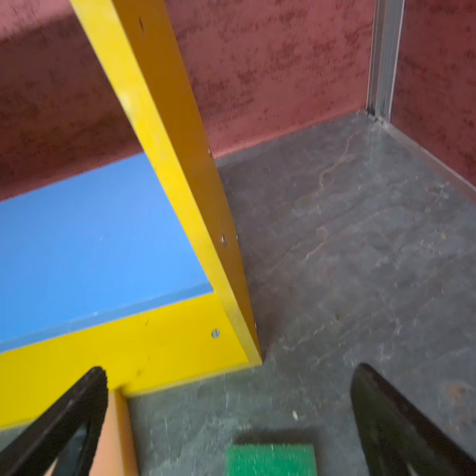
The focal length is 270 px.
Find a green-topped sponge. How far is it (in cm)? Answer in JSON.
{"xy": [267, 459], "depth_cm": 20.7}
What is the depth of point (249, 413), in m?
0.25
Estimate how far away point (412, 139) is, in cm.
48.0
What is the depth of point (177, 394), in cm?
27.9
